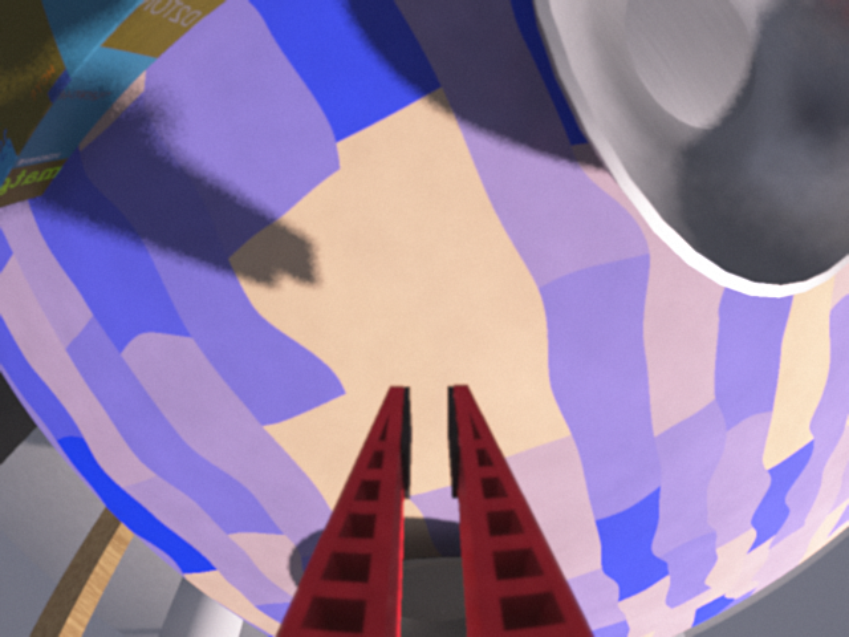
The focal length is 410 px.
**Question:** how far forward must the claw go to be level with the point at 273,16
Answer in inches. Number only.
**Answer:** 1.9

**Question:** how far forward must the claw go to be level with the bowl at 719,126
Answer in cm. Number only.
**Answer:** 4.5

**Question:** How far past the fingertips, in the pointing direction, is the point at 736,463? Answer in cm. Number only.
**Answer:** 4.6

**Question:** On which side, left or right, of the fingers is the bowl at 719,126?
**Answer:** right

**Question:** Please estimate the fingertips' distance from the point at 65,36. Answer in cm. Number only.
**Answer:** 15.9

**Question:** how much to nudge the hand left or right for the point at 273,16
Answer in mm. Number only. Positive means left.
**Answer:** 50

